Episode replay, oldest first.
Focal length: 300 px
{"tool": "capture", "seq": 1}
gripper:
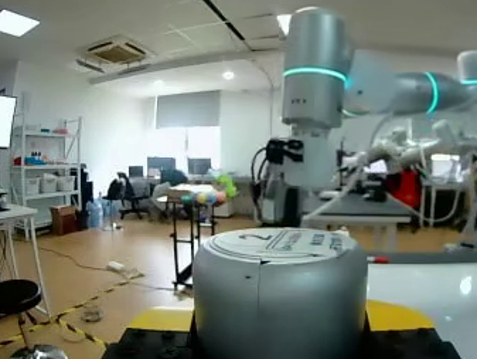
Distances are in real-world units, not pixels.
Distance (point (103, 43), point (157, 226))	2.90 meters
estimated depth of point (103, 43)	3.44 meters
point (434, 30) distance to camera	2.62 meters
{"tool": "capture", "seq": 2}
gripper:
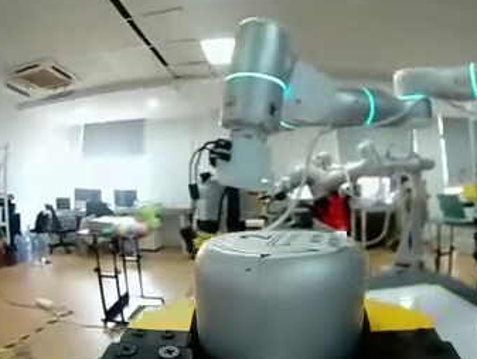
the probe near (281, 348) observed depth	0.07 meters
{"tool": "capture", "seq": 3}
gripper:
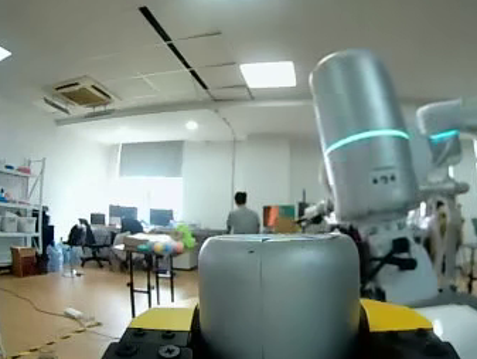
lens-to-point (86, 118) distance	4.54 meters
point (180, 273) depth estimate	4.96 meters
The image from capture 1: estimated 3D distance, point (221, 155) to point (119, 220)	2.17 meters
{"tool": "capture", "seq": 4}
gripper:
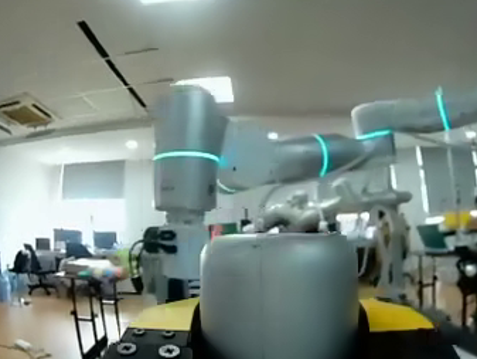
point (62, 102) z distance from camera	3.28 meters
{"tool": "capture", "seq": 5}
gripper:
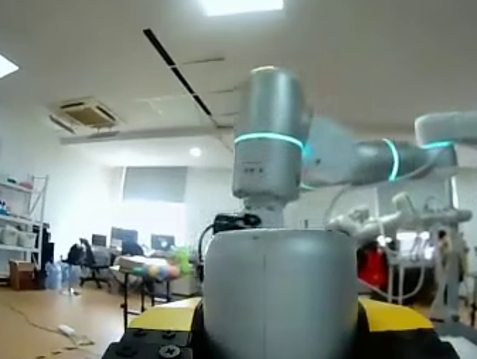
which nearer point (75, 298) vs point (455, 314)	Point (455, 314)
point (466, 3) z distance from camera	1.45 meters
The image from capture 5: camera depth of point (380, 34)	2.07 meters
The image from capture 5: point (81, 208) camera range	5.21 meters
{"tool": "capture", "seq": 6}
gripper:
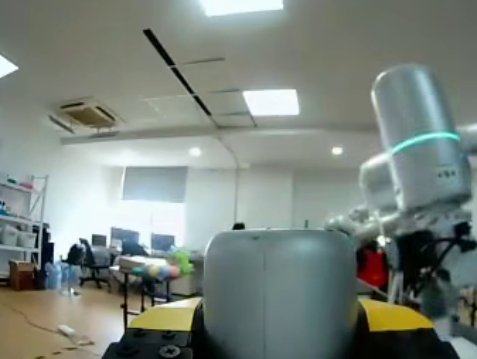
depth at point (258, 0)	1.83 meters
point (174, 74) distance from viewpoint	2.95 meters
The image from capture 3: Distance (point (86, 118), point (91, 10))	2.81 meters
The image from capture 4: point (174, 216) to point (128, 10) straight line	2.19 meters
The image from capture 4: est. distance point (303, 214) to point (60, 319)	3.26 meters
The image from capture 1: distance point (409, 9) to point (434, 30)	0.60 meters
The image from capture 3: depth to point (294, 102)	3.92 meters
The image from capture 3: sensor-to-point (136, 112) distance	4.38 meters
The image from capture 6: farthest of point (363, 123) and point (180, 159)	Point (180, 159)
